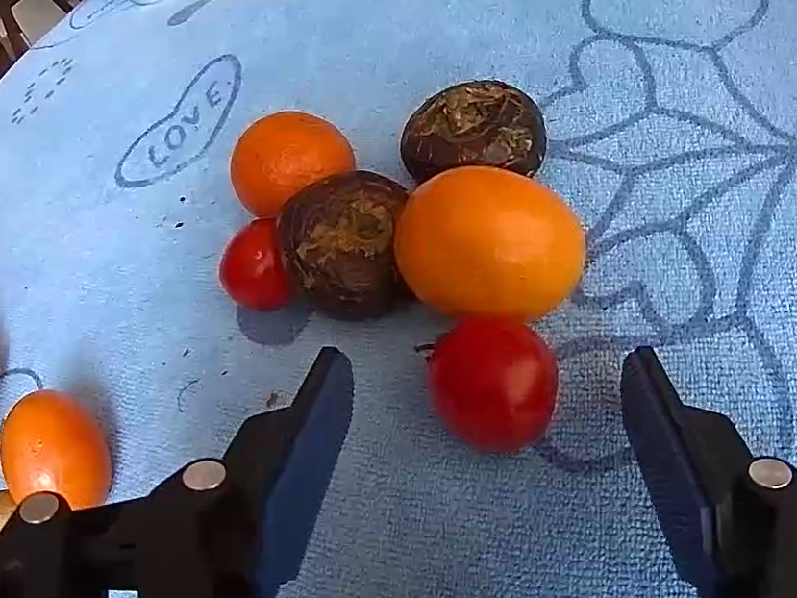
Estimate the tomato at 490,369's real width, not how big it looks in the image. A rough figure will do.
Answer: 27 mm.
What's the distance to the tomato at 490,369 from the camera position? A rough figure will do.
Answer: 117 mm.
